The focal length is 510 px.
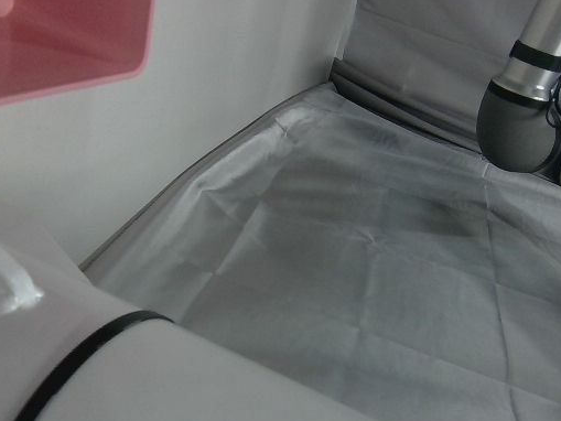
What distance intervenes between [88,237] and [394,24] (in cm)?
99.7

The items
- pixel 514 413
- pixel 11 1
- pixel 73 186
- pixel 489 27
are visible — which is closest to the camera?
pixel 11 1

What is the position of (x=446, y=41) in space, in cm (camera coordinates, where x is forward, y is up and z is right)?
(122.9, 39.8, 39.1)

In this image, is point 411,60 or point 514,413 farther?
point 411,60

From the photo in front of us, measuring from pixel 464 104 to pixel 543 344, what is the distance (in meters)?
0.765

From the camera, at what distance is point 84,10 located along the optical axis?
0.317 meters

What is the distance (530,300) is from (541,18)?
1.294 feet

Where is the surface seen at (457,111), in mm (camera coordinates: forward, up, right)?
(1291, 244, 439)

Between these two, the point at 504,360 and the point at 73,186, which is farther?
the point at 504,360

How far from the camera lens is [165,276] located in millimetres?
573

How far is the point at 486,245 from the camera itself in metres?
0.841

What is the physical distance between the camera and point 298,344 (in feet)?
1.789

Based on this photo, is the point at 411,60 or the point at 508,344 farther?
the point at 411,60

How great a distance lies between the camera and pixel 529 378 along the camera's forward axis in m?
0.594

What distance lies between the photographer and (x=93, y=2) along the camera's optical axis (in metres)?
0.314

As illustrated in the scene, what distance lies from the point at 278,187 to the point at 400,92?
0.643 m

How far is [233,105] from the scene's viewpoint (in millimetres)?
786

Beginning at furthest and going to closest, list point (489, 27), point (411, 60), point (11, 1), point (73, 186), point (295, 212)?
point (411, 60) → point (489, 27) → point (295, 212) → point (73, 186) → point (11, 1)

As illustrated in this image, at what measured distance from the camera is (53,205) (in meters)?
0.459

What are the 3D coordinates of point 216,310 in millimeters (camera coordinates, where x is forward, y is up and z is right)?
(554, -110, -70)

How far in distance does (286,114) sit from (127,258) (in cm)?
54.3

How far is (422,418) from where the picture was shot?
0.507 metres

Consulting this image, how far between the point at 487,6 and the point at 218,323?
995mm
